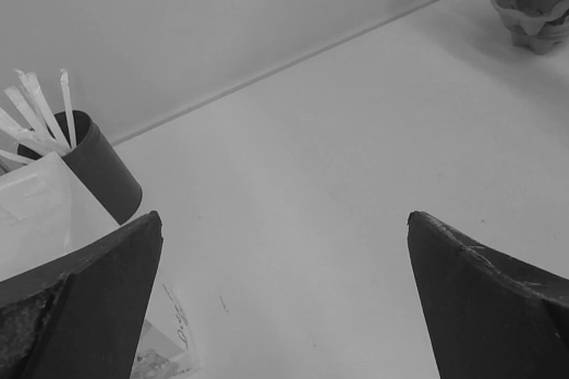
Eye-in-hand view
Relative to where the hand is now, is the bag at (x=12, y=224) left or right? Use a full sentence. Compared with the jaws, the bag at (x=12, y=224) is off to the left.
